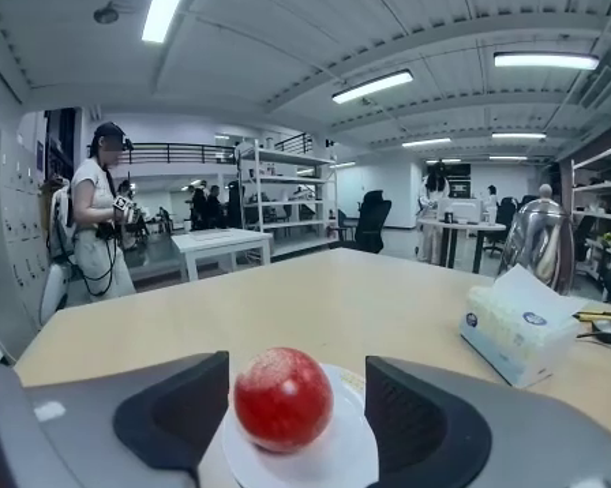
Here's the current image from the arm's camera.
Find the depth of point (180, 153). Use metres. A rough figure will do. approx. 6.2 m
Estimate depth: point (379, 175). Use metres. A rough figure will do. approx. 5.1 m
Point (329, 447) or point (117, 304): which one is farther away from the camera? point (117, 304)
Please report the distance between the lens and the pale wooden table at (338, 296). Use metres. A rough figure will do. approx. 0.4 m
